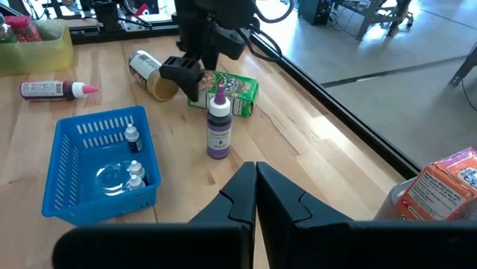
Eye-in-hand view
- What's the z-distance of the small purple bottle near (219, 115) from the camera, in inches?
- About 12.5 inches
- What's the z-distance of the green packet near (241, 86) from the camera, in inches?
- About 17.8 inches
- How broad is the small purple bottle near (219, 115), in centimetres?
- About 3.2 centimetres
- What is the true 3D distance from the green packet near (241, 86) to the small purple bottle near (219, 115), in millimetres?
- About 153 millimetres
